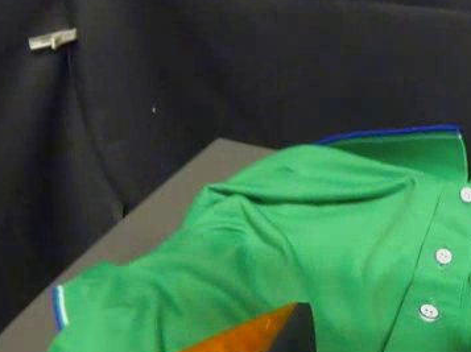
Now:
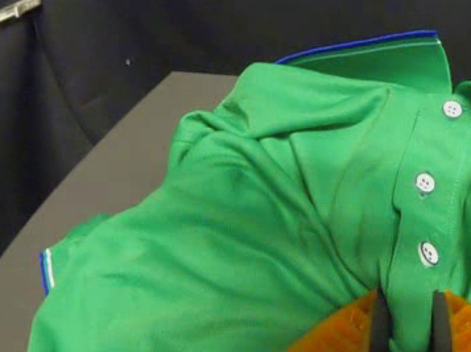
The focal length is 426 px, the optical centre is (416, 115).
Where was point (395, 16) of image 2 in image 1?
[418, 95]
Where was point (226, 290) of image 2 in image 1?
hidden
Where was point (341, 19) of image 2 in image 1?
[366, 93]
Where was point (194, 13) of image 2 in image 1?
[225, 71]
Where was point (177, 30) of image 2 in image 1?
[206, 85]
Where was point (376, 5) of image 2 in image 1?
[402, 84]
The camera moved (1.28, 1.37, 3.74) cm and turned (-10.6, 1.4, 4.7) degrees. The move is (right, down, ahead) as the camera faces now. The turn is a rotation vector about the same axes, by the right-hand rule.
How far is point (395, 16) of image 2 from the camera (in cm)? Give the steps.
Same point in image 1: (418, 95)
Lens distortion: too large to triangulate
Depth: about 73.2 cm
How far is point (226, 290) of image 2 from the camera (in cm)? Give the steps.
Same point in image 1: hidden, so can't triangulate
Depth: about 12.9 cm
